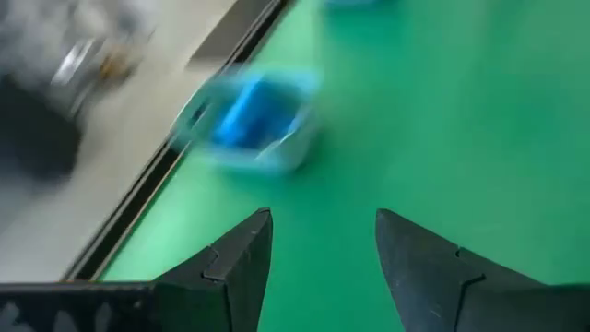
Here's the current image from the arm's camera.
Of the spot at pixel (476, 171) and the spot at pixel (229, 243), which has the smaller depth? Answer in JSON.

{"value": "spot at pixel (229, 243)"}

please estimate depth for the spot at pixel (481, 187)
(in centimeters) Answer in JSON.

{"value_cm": 24.5}

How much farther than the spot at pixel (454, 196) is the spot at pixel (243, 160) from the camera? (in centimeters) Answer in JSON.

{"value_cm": 6.8}

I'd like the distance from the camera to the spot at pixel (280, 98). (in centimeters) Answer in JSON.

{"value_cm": 33.7}

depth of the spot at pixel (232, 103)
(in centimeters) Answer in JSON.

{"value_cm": 36.4}

